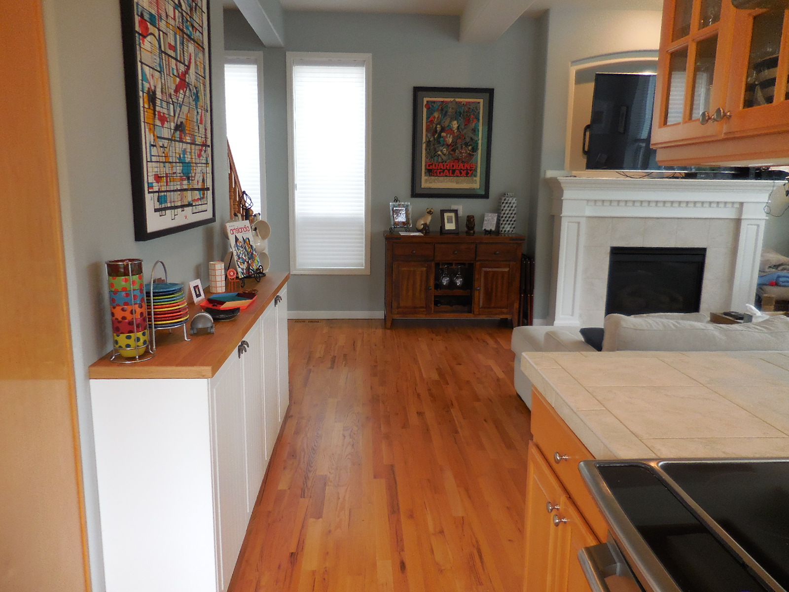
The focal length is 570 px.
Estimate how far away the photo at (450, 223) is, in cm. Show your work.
Endpoints: (449, 209), (449, 233)
Real span ≈ 25.5 cm
Span in the image = 233 - 209 = 24 px
Depth = focal length · real span / span in the image = 570 · 25.5 / 24 = 605.6 cm
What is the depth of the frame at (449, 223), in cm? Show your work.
Endpoints: (449, 209), (449, 233)
Real span ≈ 25.6 cm
Span in the image = 233 - 209 = 24 px
Depth = focal length · real span / span in the image = 570 · 25.6 / 24 = 608.0 cm
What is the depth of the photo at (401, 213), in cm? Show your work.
Endpoints: (396, 196), (398, 229)
Real span ≈ 33.9 cm
Span in the image = √((398 - 396)² + (229 - 196)²) = 33 px
Depth = focal length · real span / span in the image = 570 · 33.9 / 33 = 585.5 cm
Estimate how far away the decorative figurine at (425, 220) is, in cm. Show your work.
Endpoints: (429, 207), (423, 234)
Real span ≈ 28.4 cm
Span in the image = √((429 - 423)² + (234 - 207)²) = 28 px
Depth = focal length · real span / span in the image = 570 · 28.4 / 28 = 578.1 cm
